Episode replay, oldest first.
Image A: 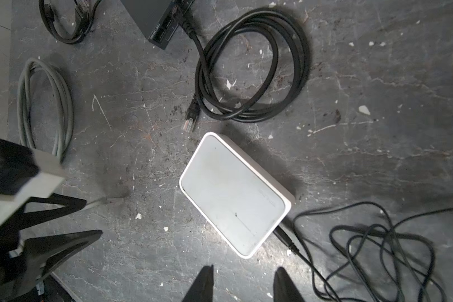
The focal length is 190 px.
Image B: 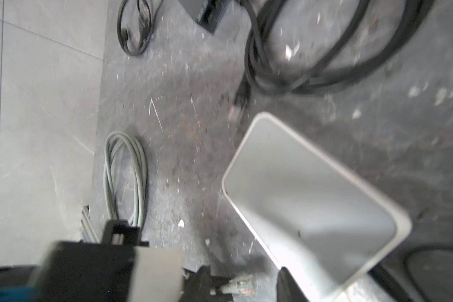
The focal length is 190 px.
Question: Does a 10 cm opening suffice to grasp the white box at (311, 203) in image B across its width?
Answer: yes

